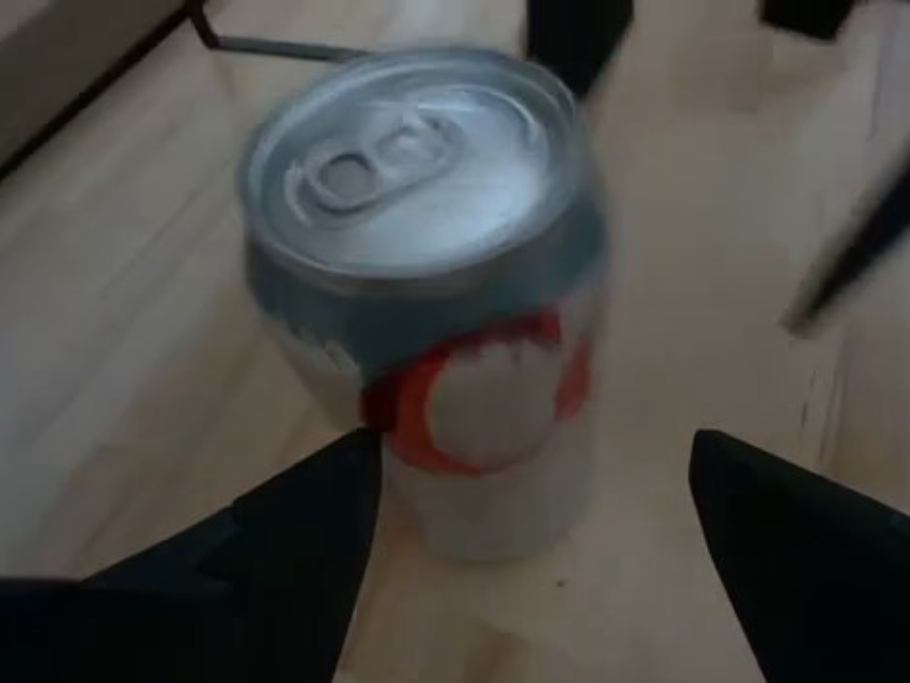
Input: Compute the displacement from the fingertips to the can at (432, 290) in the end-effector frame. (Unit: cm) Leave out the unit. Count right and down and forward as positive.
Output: -1.7, -3.3, -0.9
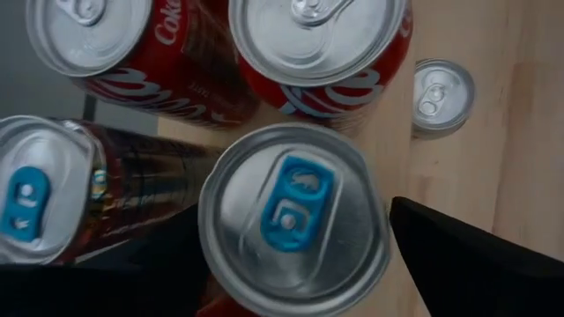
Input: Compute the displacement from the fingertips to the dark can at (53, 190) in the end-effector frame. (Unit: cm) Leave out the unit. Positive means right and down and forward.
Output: -8.1, -1.7, -1.9
